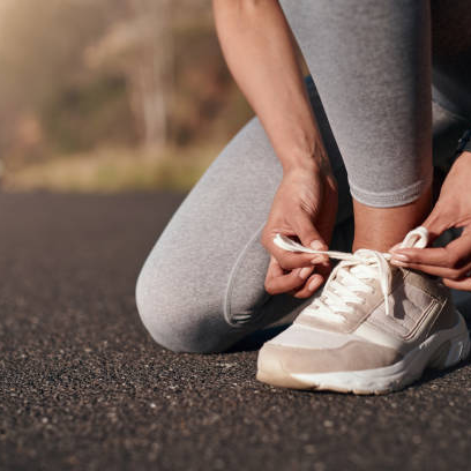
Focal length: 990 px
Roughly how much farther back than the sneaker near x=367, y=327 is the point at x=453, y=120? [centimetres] around 19.4cm
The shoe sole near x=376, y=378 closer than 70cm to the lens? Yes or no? no
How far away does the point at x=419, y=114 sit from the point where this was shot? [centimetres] around 94.6cm
